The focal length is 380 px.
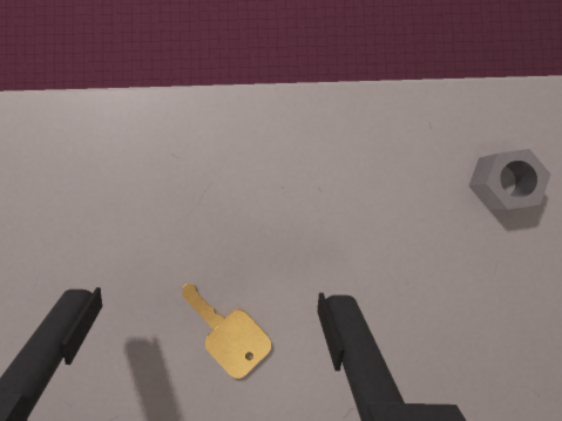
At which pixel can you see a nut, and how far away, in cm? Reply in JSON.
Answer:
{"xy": [523, 175], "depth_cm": 19.5}

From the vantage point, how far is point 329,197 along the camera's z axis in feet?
0.626

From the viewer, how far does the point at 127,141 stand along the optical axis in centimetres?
17.9

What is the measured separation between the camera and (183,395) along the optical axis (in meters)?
0.182

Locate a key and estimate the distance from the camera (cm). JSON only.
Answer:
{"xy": [230, 335], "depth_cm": 18.2}

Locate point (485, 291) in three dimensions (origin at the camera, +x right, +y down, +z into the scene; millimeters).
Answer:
(96, 38, 199)

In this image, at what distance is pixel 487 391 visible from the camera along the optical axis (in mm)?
199

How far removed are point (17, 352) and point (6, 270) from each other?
0.039 meters

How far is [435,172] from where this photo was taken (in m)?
0.197

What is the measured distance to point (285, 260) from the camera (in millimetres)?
188

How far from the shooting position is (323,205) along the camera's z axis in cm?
19.0

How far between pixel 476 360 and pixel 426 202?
7.8cm

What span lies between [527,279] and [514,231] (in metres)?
0.024

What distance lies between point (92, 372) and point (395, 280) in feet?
0.498

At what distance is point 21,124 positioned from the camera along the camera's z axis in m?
0.173

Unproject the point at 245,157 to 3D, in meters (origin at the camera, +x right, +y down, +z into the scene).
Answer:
(-0.018, -0.026, 0.186)
